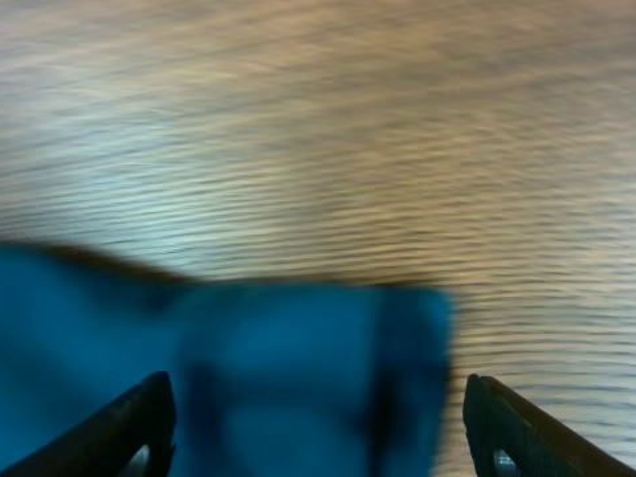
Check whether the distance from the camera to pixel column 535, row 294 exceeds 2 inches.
yes
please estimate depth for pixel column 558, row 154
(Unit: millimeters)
I'd say 98 millimeters.
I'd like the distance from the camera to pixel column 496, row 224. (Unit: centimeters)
That's 10 centimeters.
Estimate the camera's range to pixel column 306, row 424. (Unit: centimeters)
Approximately 11 centimeters.
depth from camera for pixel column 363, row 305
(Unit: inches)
Its depth is about 4 inches.
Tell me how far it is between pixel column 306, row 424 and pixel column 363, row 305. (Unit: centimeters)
The distance is about 3 centimeters.
